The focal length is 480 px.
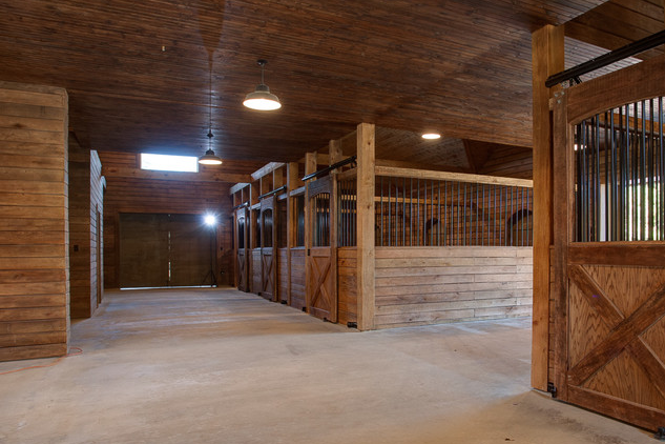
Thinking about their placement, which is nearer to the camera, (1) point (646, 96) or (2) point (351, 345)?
(1) point (646, 96)

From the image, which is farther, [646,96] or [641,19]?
[641,19]

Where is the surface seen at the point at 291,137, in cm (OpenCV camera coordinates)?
(-59, -132, 793)

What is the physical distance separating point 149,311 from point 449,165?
7.21 metres

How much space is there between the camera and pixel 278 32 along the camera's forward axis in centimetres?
426

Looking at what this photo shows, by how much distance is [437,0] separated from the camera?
3.63 metres

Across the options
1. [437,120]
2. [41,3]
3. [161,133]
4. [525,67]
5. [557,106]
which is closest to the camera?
[557,106]

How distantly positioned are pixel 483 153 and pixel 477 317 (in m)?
4.94

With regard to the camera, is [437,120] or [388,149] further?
[388,149]

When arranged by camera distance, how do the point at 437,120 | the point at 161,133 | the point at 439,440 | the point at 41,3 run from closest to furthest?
the point at 439,440 → the point at 41,3 → the point at 437,120 → the point at 161,133

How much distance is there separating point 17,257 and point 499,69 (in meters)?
5.24

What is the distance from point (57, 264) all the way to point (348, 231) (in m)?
3.64

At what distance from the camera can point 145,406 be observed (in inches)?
132

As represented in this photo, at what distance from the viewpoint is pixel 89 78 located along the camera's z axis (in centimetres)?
540

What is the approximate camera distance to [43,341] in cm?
528

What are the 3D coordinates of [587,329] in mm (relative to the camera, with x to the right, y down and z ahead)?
(1679, 705, 2911)

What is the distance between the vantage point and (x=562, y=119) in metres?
3.21

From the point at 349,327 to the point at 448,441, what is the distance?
13.6 ft

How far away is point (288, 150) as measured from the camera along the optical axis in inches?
354

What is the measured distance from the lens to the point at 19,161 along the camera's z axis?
211 inches

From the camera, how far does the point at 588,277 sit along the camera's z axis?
2.91 meters

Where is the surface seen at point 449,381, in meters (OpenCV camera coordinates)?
(0.93, 1.27, 3.64)

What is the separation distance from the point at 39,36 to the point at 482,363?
4.67m
